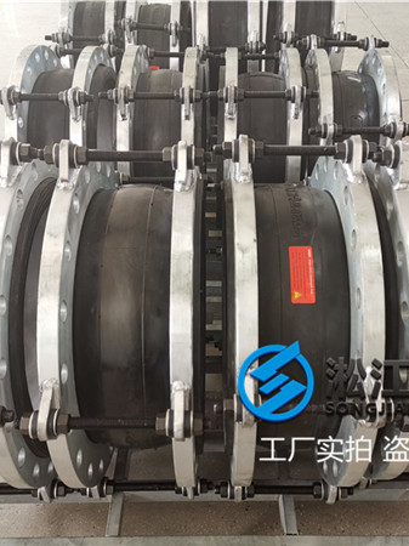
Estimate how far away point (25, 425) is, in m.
0.874
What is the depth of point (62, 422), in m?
0.873
